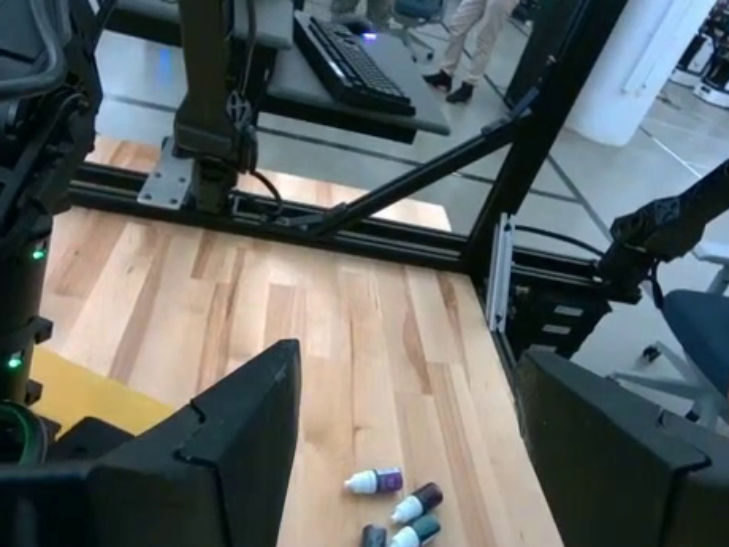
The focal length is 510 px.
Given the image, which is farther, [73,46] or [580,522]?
[73,46]

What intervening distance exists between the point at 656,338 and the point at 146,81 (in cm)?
295.9

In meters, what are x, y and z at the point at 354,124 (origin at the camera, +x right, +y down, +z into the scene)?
(-0.019, -0.277, 0.958)

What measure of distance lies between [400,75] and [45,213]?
94.3 centimetres

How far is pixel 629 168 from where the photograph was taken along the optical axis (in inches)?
154.92

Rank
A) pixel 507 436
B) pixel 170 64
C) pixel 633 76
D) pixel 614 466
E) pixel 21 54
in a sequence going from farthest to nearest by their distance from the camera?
pixel 633 76, pixel 170 64, pixel 507 436, pixel 21 54, pixel 614 466

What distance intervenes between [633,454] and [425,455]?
426 millimetres

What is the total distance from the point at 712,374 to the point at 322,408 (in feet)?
5.135

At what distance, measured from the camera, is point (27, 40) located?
0.215m

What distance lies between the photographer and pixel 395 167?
294.2cm

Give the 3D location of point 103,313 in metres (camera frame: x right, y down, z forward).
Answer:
(-0.252, 0.039, 0.495)

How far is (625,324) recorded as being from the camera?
2.254 metres

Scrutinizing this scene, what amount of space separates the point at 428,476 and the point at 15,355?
0.337m

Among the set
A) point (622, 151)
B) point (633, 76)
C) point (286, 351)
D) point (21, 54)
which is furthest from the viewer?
point (622, 151)

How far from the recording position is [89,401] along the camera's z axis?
379mm

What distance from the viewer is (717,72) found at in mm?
5208

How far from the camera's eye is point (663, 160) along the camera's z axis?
4.303 meters

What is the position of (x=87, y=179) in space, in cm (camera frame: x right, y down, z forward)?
(-34.3, -11.6, 63.6)

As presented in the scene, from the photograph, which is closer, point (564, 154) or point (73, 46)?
point (73, 46)

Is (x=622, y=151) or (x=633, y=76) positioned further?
(x=622, y=151)

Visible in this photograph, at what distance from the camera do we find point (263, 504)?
0.079 meters

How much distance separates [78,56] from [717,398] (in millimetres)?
2067

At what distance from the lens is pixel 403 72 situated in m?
1.074
